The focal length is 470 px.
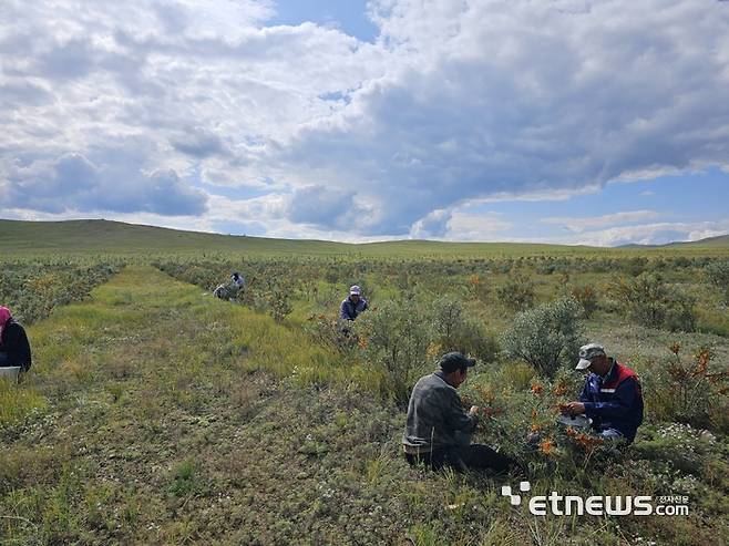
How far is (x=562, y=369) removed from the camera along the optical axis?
729cm

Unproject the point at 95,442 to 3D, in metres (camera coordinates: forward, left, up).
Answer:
(6.04, 3.45, -2.18)

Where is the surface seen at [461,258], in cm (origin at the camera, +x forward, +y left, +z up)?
(6638, -1367, 203)

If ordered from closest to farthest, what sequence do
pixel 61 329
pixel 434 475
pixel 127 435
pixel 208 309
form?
pixel 434 475, pixel 127 435, pixel 61 329, pixel 208 309

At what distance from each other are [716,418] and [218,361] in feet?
27.6

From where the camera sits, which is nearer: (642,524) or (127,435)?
(642,524)

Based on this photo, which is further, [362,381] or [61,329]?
[61,329]

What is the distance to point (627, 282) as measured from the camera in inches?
773

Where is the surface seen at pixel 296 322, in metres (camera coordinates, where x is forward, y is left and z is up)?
(14.18, 2.05, -1.50)

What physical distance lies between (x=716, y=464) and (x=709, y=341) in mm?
8027

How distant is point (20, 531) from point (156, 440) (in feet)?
6.37

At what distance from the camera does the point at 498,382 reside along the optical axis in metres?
7.66

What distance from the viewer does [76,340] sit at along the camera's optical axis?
460 inches

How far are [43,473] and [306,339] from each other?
20.7ft

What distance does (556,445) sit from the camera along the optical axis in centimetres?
513

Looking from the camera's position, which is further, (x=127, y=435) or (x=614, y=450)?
(x=127, y=435)

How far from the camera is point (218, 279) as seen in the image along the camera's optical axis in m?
28.2

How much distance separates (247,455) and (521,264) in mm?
37974

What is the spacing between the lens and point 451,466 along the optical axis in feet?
16.7

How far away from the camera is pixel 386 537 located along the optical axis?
13.7 ft

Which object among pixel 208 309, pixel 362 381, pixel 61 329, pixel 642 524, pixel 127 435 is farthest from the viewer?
pixel 208 309

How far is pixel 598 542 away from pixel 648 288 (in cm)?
1281

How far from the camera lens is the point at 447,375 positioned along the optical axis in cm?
525
